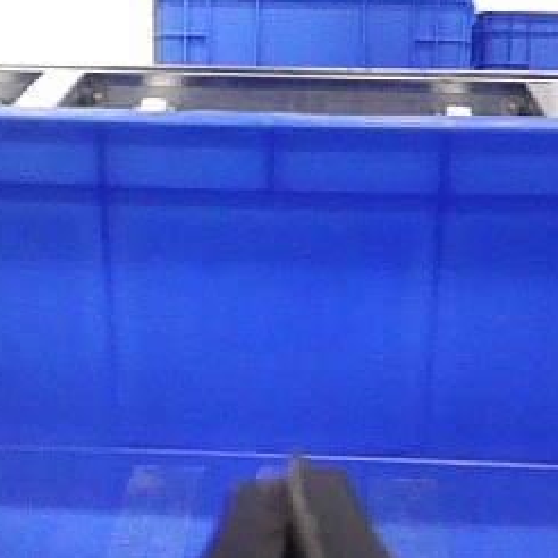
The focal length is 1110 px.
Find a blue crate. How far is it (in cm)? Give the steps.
Position in the image: (237, 19)
Edges: (154, 17), (469, 23)
Size in the image = √((469 − 154)² + (23 − 17)²) = 315 px
True size ≈ 42.4 cm
Distance = focal length × true size ÷ size in the image = 1110 × 42.4 ÷ 315 = 149.4 cm
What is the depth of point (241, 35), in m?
1.516
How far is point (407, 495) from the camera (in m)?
0.483
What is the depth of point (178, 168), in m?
0.456
